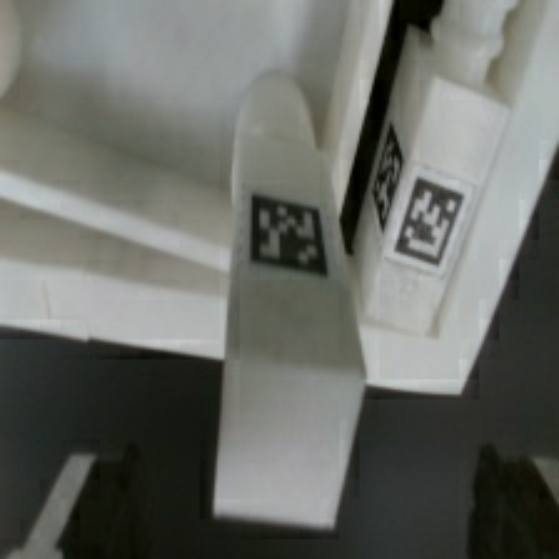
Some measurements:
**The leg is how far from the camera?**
~9.8cm

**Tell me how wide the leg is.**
~3.1cm

